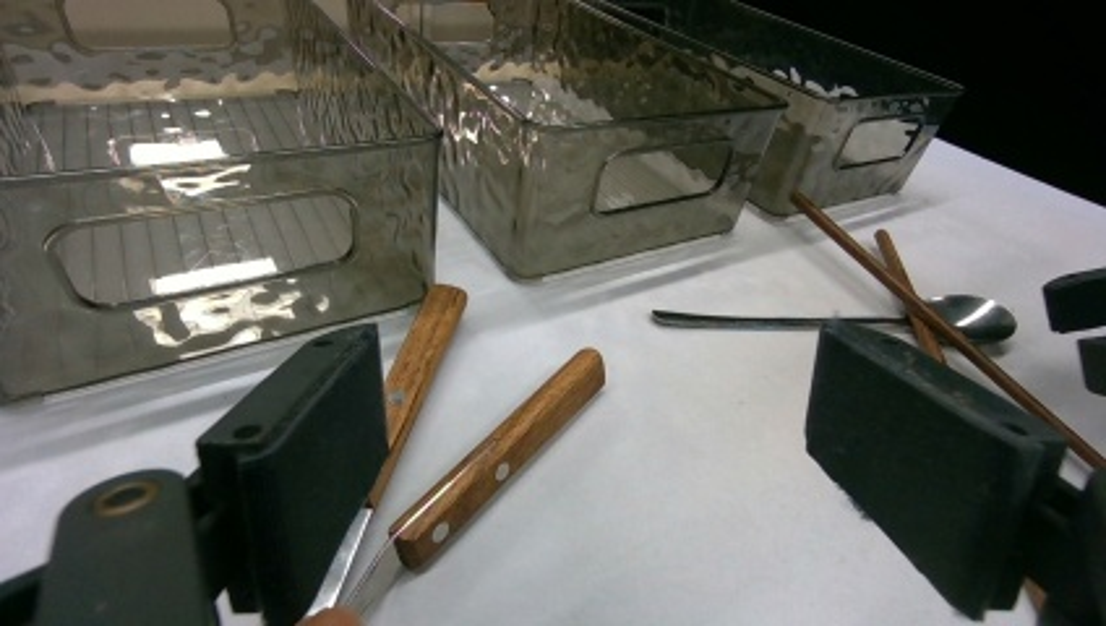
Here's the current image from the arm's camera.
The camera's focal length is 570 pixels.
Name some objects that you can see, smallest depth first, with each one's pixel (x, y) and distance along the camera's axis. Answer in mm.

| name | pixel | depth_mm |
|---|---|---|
| wooden handled knife | [431, 522] | 156 |
| gray transparent plastic bin | [160, 204] | 162 |
| wooden handled knife | [416, 363] | 201 |
| gray transparent plastic bin | [575, 136] | 225 |
| brown wooden chopstick | [927, 340] | 266 |
| metal spoon | [987, 322] | 270 |
| gray transparent plastic bin | [856, 123] | 327 |

